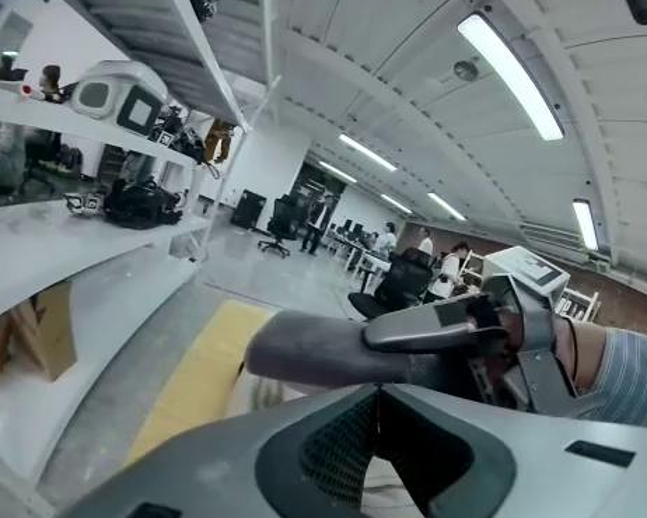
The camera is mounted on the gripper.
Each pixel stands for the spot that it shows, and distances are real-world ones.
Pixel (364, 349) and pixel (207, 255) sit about 3.0 m from each other.
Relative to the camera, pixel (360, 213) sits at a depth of 5.3 m.
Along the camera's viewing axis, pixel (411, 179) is 4.7 m out.
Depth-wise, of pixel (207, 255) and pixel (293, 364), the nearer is pixel (293, 364).
